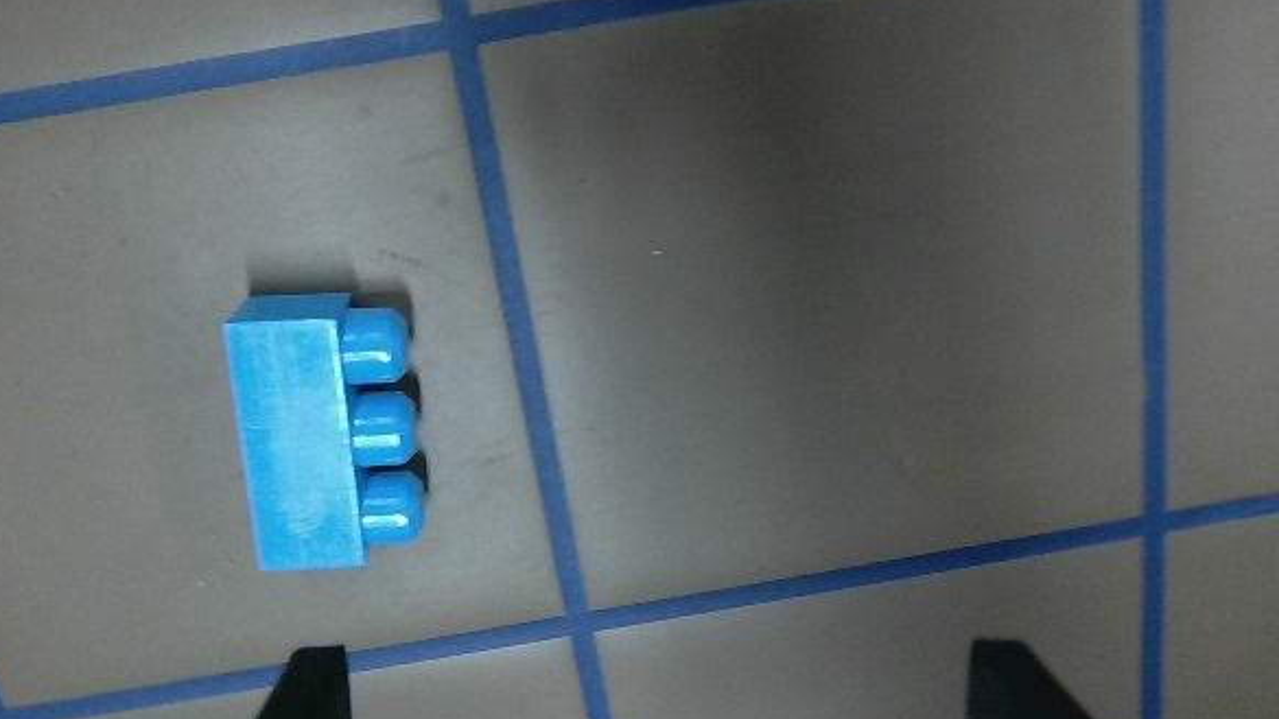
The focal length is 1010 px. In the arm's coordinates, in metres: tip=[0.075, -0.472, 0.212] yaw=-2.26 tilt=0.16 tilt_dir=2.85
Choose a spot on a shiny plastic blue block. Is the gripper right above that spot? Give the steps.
Shiny plastic blue block: at (324, 442)
Where the gripper would land: (584, 299)
Offset right in the image: about -0.093 m
Offset up in the image: about -0.039 m
Image right, in the arm's axes = (cos(yaw), sin(yaw)) = (cos(-2.26), sin(-2.26)) = (-0.636, -0.772)
Image up, in the arm's axes = (-sin(yaw), cos(yaw)) = (0.772, -0.636)
Move = offset right * image right + offset up * image up = -0.093 * (-0.636, -0.772) + (-0.039) * (0.772, -0.636) = (0.029, 0.097) m
Target = tip + move = (0.075, -0.472) + (0.029, 0.097) = (0.104, -0.375) m
Length of the move = sqrt(0.029^2 + 0.097^2) = 0.101 m
Lined up (within 0.02 m)? 0.101 >= 0.02, so no
